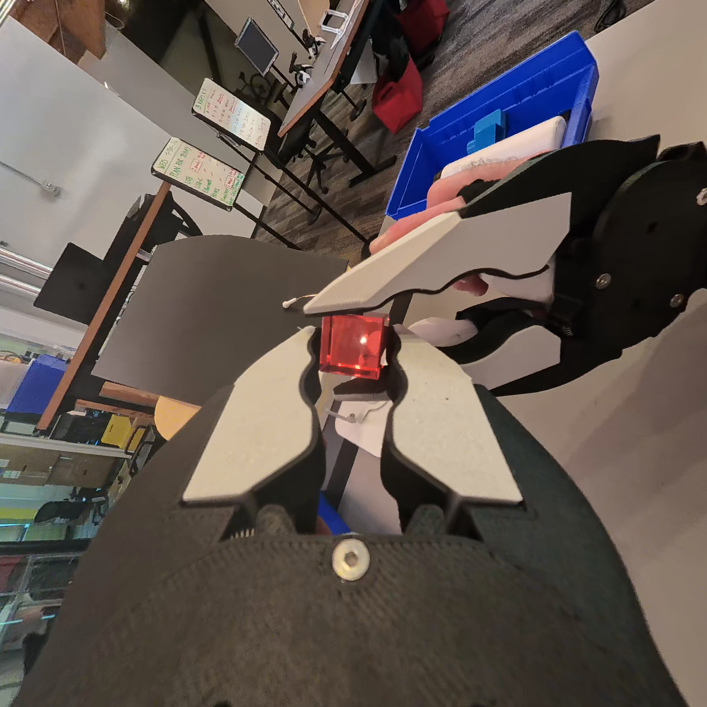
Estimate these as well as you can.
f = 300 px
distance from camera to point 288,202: 13.2 feet
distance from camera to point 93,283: 4.6 feet
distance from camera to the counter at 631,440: 1.0 feet
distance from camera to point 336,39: 6.8 feet
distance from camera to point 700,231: 0.4 feet
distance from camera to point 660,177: 0.3 feet
